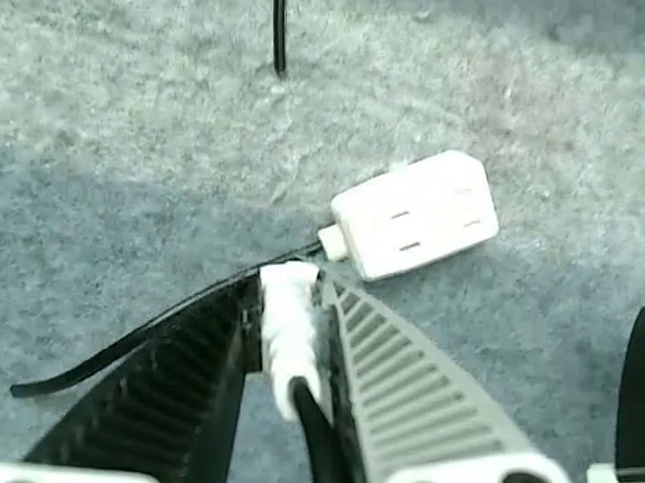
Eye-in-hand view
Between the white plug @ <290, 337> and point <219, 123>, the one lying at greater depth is point <219, 123>.
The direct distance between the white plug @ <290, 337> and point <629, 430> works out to 0.112 meters.
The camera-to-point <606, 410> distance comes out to 0.264 meters.
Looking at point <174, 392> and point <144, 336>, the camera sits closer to point <174, 392>.
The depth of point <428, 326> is 0.236 meters.
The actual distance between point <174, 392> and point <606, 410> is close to 0.222 meters.
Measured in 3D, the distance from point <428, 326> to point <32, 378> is 0.144 meters.
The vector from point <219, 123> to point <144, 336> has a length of 0.080 meters.
